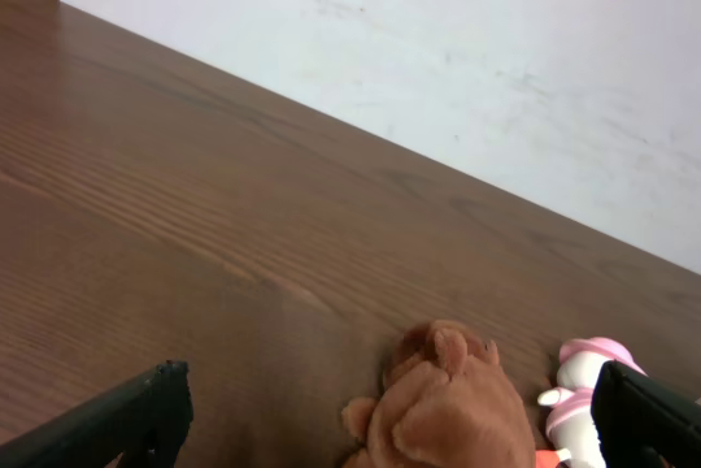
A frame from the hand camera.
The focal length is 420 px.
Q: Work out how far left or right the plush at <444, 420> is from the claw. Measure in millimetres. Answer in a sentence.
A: Relative to the jaws, the side-to-side position of the plush at <444, 420> is 26 millimetres right.
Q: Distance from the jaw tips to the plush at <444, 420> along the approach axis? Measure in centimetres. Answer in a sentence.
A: The axial distance from the jaws to the plush at <444, 420> is 5.7 centimetres.
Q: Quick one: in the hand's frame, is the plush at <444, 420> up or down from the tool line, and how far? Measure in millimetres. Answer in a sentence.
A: The up/down move of the end effector in its own frame that lines it up with the plush at <444, 420> is 79 millimetres down.
